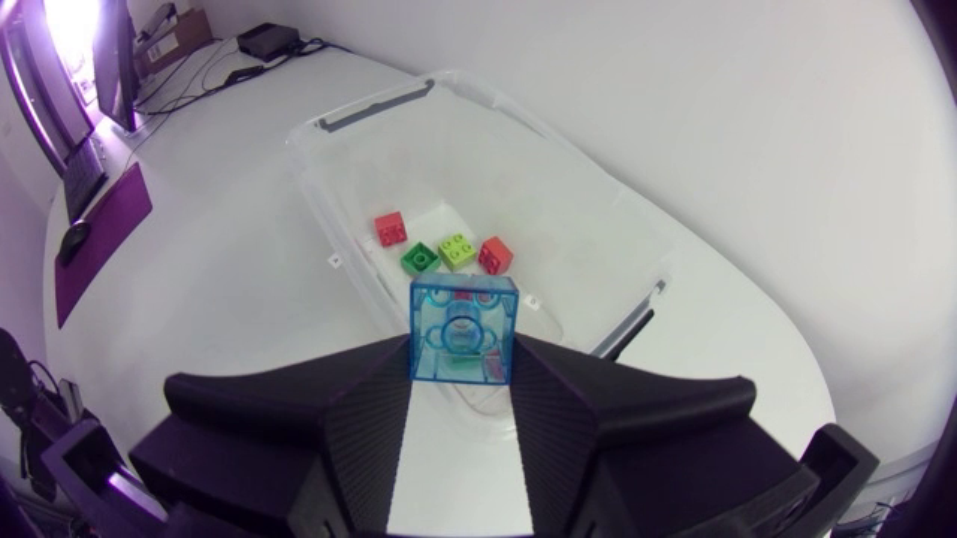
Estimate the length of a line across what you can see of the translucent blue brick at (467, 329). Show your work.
Real size ~ 3.1 cm
Edges: (411, 326), (515, 332)
Apparent size = sqrt((515 - 411)**2 + (332 - 326)**2) = 104 px
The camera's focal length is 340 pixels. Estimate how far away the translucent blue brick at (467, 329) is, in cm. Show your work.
Distance from the camera = focal length * real size / apparent size = 340 * 3.1 / 104 = 10.1 cm
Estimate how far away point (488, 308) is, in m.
0.10
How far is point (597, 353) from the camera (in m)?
0.18
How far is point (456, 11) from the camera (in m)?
0.46
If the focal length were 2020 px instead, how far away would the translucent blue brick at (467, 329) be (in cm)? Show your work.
Distance from the camera = focal length * real size / apparent size = 2020 * 3.1 / 104 = 60.2 cm
